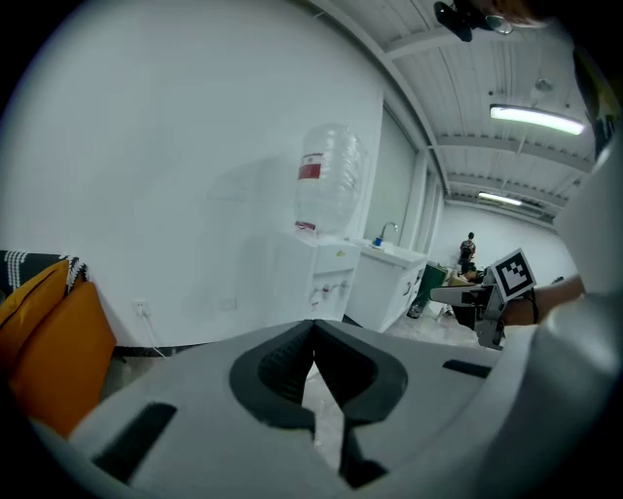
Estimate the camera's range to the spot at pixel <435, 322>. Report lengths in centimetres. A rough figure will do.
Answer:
Looks like 151 cm.
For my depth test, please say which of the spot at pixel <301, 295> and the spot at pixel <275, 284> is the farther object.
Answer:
The farther one is the spot at pixel <275, 284>.
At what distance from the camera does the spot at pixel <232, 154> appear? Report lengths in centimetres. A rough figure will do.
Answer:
Close to 56 cm.
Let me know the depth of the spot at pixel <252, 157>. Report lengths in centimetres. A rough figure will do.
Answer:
Roughly 62 cm.
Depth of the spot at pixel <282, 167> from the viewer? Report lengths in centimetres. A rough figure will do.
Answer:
About 72 cm.
